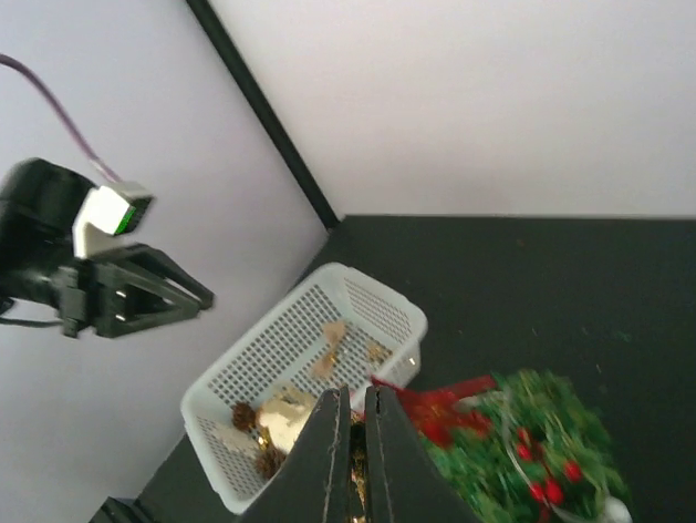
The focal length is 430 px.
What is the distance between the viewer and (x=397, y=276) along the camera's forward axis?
2.706 feet

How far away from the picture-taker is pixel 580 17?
524mm

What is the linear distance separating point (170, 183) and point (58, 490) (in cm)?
53.8

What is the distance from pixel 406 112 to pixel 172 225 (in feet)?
1.546

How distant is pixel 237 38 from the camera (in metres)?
0.827

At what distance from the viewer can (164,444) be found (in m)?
0.815

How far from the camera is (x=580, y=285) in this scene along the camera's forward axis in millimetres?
636

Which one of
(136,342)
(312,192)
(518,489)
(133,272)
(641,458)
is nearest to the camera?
(518,489)

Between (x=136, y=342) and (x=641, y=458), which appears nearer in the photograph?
(x=641, y=458)

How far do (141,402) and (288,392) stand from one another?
0.284 m

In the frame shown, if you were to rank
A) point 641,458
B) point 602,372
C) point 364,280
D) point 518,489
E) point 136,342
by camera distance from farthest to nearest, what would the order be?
1. point 136,342
2. point 364,280
3. point 602,372
4. point 641,458
5. point 518,489

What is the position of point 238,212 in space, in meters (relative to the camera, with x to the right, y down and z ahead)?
(-0.229, -0.103, 0.905)

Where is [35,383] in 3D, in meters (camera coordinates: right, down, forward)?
(-0.474, 0.186, 0.647)

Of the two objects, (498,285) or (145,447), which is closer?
(498,285)

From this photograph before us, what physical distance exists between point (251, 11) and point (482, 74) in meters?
0.426

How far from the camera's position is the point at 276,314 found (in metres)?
0.736

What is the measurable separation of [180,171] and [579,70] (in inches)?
26.15

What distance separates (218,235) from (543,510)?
753 millimetres

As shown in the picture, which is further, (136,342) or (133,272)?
(136,342)

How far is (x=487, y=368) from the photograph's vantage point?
1.993ft

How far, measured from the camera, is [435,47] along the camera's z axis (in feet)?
2.114

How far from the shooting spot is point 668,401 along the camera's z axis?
0.481 meters

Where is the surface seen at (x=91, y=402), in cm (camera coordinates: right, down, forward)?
(-42.6, 23.4, 70.9)
